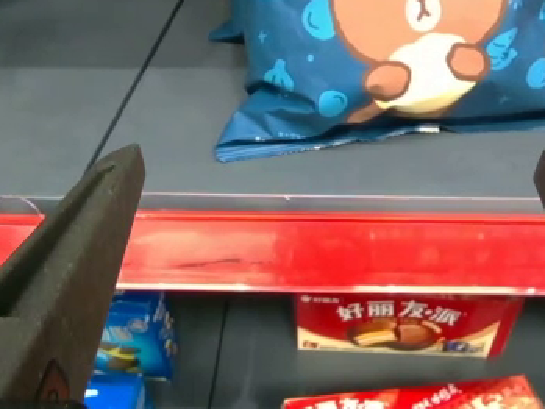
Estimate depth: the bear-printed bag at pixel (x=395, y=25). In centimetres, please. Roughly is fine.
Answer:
26 cm.
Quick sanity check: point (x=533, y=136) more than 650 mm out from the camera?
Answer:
No.
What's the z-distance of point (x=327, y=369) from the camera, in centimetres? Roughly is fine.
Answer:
63 cm.
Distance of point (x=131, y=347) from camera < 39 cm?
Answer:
No.
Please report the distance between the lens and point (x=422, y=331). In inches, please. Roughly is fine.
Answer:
24 in.
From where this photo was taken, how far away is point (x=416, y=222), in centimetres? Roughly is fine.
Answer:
24 cm.
